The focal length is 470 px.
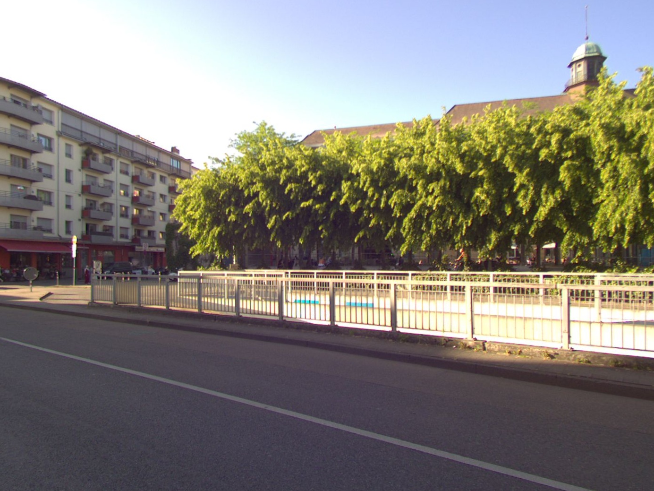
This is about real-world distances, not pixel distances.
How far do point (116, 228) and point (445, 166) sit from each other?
49614 mm

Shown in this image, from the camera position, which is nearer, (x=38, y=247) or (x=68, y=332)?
(x=68, y=332)

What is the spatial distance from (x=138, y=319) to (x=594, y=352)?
10631 mm

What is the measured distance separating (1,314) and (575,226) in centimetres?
1962

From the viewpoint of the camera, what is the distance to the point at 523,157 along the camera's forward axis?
18.3 metres

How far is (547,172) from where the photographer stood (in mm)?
18280

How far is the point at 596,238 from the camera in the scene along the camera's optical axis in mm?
17217

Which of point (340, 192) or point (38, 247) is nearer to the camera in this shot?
point (340, 192)

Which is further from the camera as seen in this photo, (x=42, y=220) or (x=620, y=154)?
(x=42, y=220)

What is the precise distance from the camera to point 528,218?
1835 cm

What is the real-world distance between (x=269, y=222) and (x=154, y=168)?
48105 millimetres

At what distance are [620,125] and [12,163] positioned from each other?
1871 inches

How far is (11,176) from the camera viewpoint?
40334mm

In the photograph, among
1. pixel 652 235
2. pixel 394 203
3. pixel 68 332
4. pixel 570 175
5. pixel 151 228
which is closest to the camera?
pixel 68 332

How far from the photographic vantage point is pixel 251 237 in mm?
24561

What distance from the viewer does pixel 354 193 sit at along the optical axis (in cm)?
2191

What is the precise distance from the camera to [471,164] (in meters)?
19.7

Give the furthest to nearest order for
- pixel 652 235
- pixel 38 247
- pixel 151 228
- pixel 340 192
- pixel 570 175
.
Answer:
pixel 151 228, pixel 38 247, pixel 340 192, pixel 570 175, pixel 652 235

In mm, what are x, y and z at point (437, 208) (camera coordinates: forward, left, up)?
(19719, -4425, 1451)

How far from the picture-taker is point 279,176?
2479 cm

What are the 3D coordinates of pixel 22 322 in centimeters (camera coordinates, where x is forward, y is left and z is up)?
(1226, 849, -207)

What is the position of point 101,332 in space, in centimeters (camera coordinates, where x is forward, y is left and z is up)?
(1020, 513, -194)

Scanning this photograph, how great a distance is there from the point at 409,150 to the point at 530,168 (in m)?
5.85
